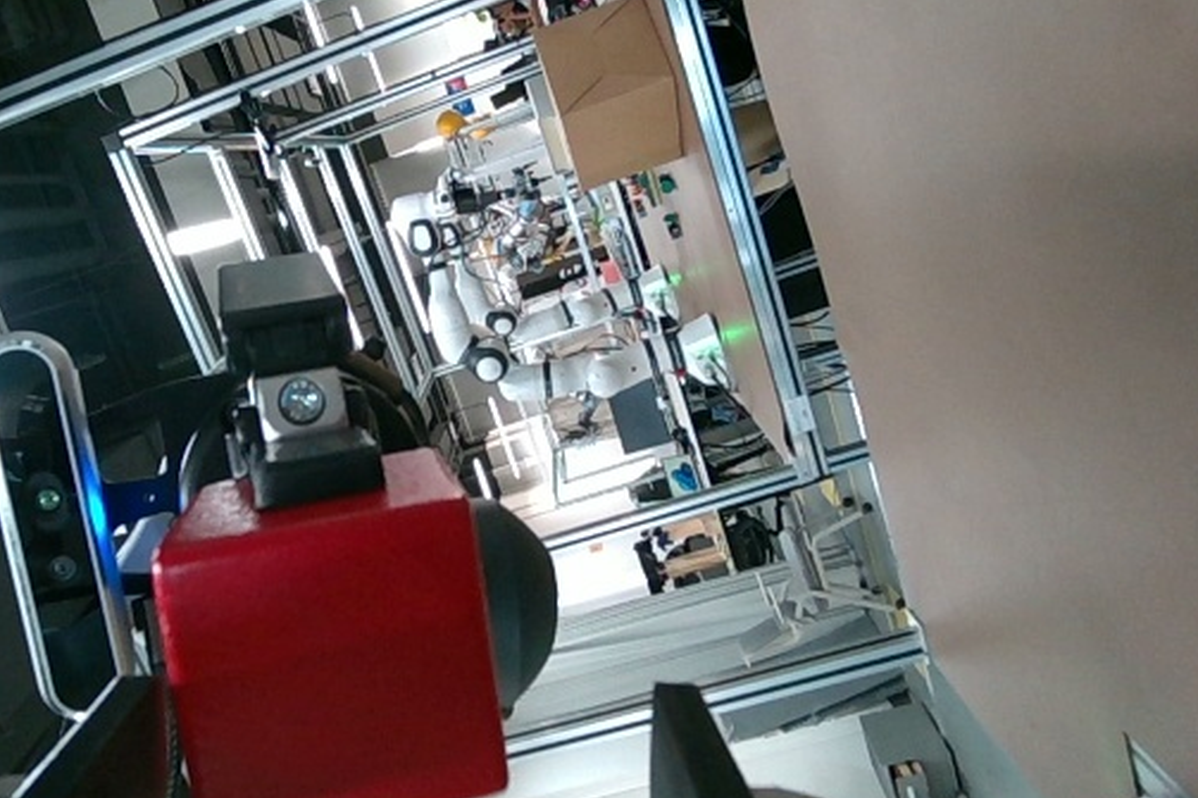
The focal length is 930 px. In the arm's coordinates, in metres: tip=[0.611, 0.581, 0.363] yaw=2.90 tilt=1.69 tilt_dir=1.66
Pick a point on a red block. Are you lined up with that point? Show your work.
Red block: pixel (322, 625)
Spot straight below the gripper: (497, 685)
Error right in the image: about -0.025 m
Error up in the image: about 0.003 m
Image right, in the arm's axes = (cos(yaw), sin(yaw)) = (cos(2.90), sin(2.90)) = (-0.971, 0.239)
Image up, in the arm's axes = (-sin(yaw), cos(yaw)) = (-0.239, -0.971)
Move = error right * image right + error up * image up = -0.025 * (-0.971, 0.239) + 0.003 * (-0.239, -0.971) = (0.024, -0.009) m
Goal = tip + move = (0.611, 0.581) + (0.024, -0.009) = (0.635, 0.572) m
Distance to move = sqrt(0.024^2 + (-0.009)^2) = 0.026 m
Lined up (within 0.02 m)? 0.026 >= 0.02, so no
